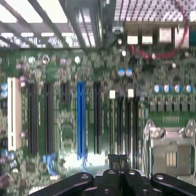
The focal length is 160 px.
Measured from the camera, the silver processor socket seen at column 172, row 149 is 19.9cm away.
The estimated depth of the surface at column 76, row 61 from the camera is 20.8cm.
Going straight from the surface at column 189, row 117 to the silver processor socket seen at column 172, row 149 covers 4.7cm.
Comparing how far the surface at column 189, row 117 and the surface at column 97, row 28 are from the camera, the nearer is the surface at column 97, row 28.
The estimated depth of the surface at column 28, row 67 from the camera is 21.2cm.
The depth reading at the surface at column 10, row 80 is 19.8cm.
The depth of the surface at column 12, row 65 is 21.3cm.
